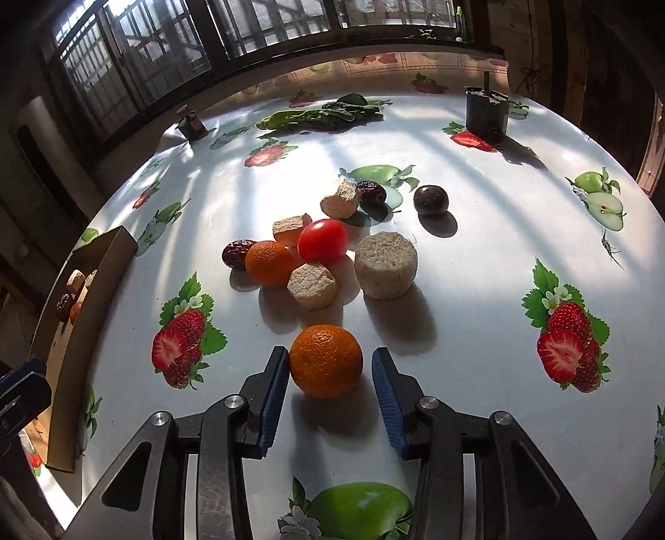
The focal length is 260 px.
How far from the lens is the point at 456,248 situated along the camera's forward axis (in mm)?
154

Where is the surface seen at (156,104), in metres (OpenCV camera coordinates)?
(-1.057, -1.126, 0.990)

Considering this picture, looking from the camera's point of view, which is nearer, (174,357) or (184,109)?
(174,357)

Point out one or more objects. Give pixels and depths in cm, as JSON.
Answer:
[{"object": "dark round fruit", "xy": [431, 200], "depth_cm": 16.0}, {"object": "counter", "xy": [478, 291], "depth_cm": 13.4}, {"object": "tangerine", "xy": [325, 360], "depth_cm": 10.4}, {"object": "tomato", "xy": [323, 240], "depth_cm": 15.0}]

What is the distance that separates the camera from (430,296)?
140 mm

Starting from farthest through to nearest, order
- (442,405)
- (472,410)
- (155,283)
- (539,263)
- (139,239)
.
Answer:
(139,239), (155,283), (539,263), (472,410), (442,405)

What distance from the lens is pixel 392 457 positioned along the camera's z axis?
98mm

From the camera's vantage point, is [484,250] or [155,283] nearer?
[484,250]

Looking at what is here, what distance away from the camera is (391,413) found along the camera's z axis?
0.083 metres

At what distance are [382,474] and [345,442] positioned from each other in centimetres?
2.5

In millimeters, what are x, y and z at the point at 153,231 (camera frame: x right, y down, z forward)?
(-223, -71, 265)

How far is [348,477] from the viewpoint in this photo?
96mm

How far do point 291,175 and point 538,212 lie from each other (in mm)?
240

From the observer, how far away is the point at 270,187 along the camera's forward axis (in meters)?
0.242

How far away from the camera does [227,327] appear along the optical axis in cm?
15.8

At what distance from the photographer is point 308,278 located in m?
0.146

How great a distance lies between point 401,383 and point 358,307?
65 millimetres

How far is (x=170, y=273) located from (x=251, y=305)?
106 millimetres
